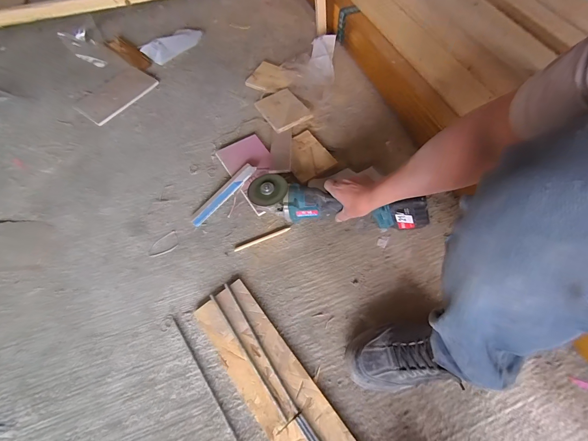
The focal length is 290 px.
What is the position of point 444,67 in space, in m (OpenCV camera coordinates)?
(0.341, -0.349, 0.653)

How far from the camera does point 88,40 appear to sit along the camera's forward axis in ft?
3.20

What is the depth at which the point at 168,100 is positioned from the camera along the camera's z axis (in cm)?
85.3

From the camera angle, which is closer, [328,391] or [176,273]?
[328,391]

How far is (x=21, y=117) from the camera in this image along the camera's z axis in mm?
855

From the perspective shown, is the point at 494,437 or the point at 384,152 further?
the point at 384,152

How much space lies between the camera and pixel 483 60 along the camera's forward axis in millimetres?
596

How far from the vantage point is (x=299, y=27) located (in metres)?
1.01

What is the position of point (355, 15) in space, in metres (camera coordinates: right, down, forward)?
(0.190, -0.629, 0.880)

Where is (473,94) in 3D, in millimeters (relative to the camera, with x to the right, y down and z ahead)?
(375, -263, 600)

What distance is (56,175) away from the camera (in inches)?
29.20

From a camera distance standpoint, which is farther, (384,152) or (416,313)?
(384,152)

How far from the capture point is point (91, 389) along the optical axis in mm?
511

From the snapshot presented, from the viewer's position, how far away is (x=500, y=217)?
0.577 feet

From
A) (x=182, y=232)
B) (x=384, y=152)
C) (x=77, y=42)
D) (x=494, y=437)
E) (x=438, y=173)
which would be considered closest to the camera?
(x=438, y=173)

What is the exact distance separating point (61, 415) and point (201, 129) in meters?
0.69

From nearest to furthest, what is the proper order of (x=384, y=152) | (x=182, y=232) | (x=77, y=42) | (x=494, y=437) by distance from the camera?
(x=494, y=437), (x=182, y=232), (x=384, y=152), (x=77, y=42)

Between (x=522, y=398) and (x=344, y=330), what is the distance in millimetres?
318

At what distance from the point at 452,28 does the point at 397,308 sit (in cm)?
62.6

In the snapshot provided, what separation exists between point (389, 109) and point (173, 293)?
74.6cm

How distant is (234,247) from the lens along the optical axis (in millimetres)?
633

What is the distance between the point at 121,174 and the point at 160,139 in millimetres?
142

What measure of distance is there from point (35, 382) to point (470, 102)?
1.01 m
